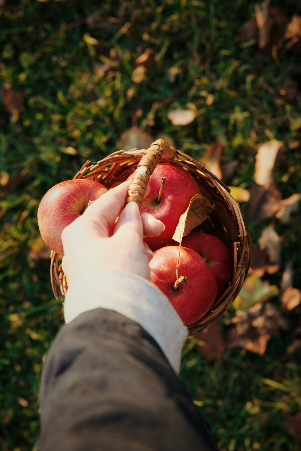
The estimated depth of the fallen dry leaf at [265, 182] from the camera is 55.7 centimetres.
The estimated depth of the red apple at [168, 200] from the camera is 40.6 centimetres.
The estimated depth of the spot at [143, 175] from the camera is 33.5 centimetres.
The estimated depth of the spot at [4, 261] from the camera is 60.3 centimetres.
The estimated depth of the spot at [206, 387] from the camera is 53.8 centimetres.
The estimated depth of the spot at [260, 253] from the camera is 55.1 centimetres.
